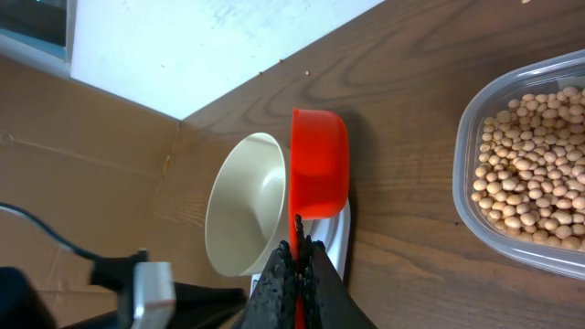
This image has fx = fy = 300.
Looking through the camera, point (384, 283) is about 11.2 inches away.
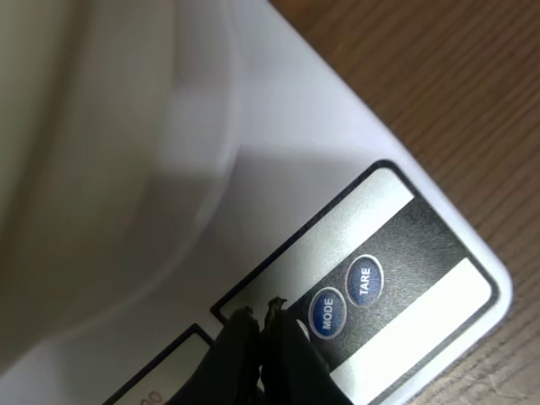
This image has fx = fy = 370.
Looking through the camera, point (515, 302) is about 4.8 inches away.
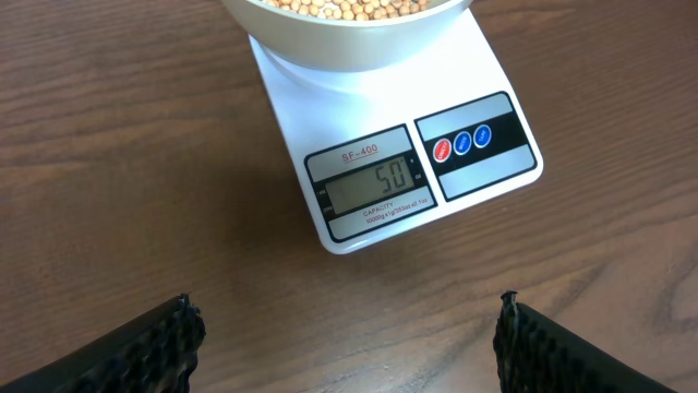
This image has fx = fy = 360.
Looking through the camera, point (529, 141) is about 9.0 inches away.
